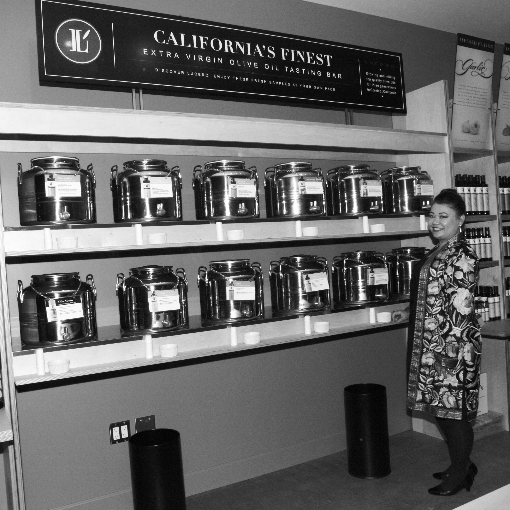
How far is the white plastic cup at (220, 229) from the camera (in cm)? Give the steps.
Edge pixels: (218, 221), (220, 240)
True span ≈ 10.1 cm
Span in pixels = √((220 - 218)² + (240 - 221)²) = 19 px
Focal length ≈ 520 px
Depth = focal length × true span / span in pixels = 520 × 10.1 / 19 = 276.4 cm
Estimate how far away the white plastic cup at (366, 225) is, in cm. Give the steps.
Edge pixels: (364, 216), (366, 233)
True span ≈ 10.7 cm
Span in pixels = √((366 - 364)² + (233 - 216)²) = 17 px
Depth = focal length × true span / span in pixels = 520 × 10.7 / 17 = 327.3 cm
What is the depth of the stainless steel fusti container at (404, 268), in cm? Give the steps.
Edge pixels: (407, 246), (407, 298)
True span ≈ 32.1 cm
Span in pixels = 298 - 246 = 52 px
Depth = focal length × true span / span in pixels = 520 × 32.1 / 52 = 321.0 cm
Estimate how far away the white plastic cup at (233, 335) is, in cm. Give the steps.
Edge pixels: (233, 326), (234, 346)
True span ≈ 10.6 cm
Span in pixels = √((234 - 233)² + (346 - 326)²) = 20 px
Depth = focal length × true span / span in pixels = 520 × 10.6 / 20 = 275.6 cm
